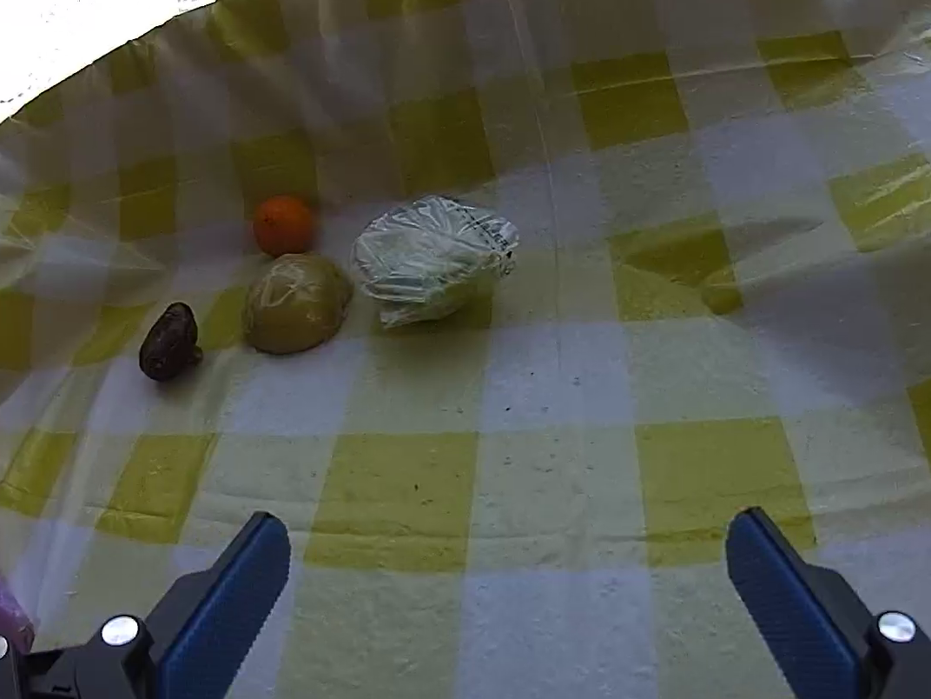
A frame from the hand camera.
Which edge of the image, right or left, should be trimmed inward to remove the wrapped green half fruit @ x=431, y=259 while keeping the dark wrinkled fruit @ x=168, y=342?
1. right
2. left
1
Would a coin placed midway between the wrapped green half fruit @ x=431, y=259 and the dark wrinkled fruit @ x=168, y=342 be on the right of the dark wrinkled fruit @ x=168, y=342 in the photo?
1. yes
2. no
1
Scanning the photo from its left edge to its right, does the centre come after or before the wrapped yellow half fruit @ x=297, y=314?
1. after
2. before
1
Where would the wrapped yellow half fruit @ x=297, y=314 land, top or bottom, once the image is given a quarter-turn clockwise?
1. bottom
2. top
2
